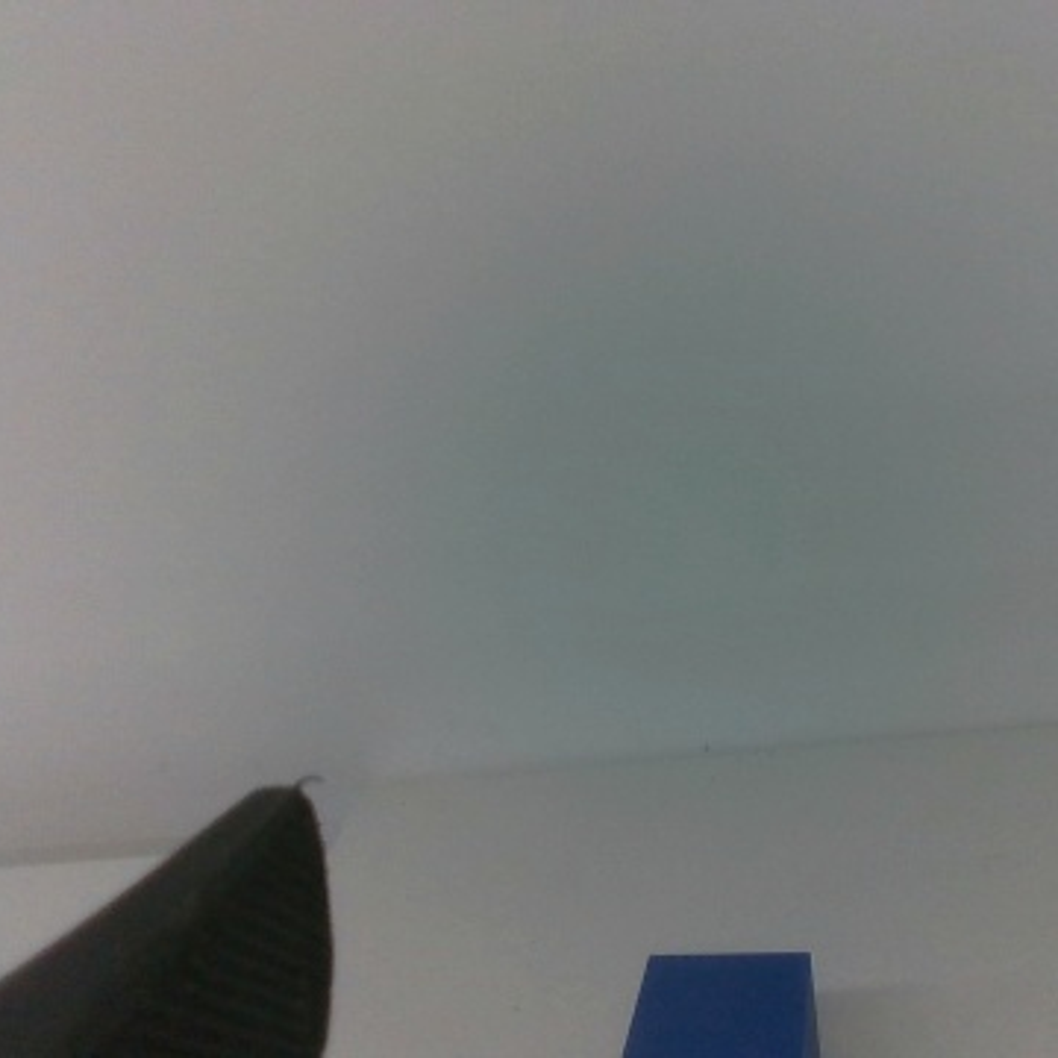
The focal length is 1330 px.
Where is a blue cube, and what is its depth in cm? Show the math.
Pixel: (727, 997)
Opposite edges: (636, 1005), (815, 1005)
Span in the image = 815 − 636 = 179 px
Real span ≈ 5.2 cm
Distance from the camera = focal length × real span ÷ span in the image = 1330 × 5.2 ÷ 179 = 38.6 cm
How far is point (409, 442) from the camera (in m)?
0.61
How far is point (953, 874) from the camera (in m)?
0.53
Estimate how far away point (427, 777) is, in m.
0.67
